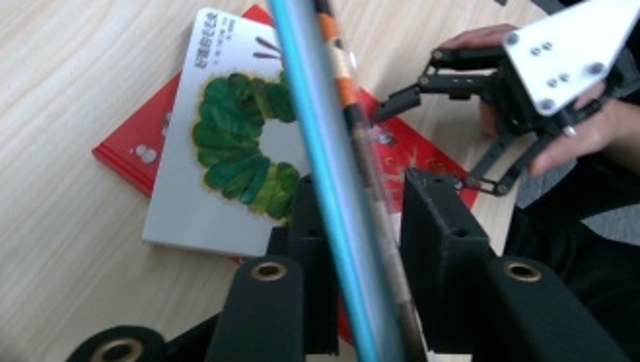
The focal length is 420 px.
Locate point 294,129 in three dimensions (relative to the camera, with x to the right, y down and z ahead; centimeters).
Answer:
(-1.8, -3.7, 30.3)

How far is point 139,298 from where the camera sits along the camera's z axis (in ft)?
0.854

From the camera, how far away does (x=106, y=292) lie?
25.6 centimetres

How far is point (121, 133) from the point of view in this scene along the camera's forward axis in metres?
0.277

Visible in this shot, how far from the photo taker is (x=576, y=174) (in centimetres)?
54.4

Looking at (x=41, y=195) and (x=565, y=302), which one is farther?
(x=41, y=195)

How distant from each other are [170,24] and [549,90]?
0.273 m

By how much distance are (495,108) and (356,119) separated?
0.814 ft

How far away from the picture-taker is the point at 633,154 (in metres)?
0.366

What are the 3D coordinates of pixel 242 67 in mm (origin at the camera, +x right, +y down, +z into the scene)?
(-56, -82, 306)

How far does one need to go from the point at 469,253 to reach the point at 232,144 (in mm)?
227

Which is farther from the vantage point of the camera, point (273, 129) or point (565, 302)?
point (273, 129)

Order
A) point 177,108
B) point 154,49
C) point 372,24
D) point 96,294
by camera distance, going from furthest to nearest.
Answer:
point 372,24, point 154,49, point 177,108, point 96,294

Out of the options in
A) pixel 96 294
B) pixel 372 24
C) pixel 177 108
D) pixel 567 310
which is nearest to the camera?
pixel 567 310

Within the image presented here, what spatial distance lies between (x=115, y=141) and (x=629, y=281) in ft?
1.660

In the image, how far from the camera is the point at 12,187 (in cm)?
25.8

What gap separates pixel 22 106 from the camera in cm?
27.4

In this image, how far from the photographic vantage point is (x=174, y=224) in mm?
255

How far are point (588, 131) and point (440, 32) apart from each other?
0.588ft

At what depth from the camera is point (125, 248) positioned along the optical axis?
26.7cm

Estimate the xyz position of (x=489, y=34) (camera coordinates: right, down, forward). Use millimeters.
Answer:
(130, -113, 318)

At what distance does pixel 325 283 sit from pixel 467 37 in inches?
11.75

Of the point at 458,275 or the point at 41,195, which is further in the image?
the point at 41,195
